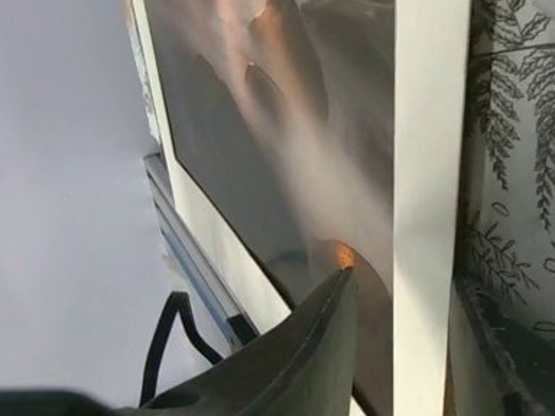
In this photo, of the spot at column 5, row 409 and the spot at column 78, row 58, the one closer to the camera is the spot at column 5, row 409.
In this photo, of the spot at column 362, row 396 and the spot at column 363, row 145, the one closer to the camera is the spot at column 363, row 145.
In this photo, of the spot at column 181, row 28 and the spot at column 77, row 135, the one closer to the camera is the spot at column 181, row 28.
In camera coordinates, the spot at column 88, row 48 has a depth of 49.6cm.
